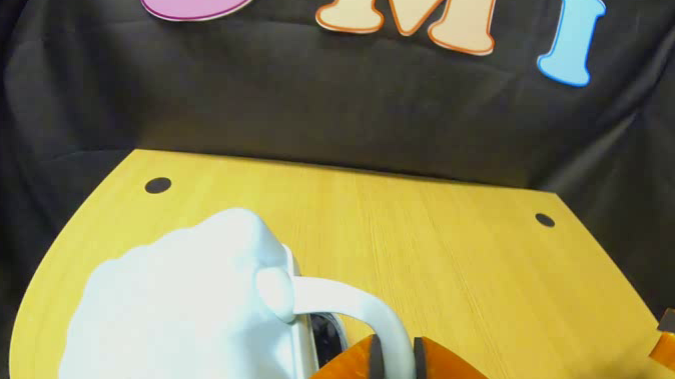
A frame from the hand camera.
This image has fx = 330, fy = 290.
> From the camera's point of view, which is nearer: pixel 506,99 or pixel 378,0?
pixel 378,0
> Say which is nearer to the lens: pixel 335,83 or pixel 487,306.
pixel 487,306
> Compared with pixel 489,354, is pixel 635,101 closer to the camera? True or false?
false
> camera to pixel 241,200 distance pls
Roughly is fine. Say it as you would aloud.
five hundred sixty-three millimetres
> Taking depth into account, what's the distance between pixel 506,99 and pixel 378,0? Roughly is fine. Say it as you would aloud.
three hundred fifty millimetres
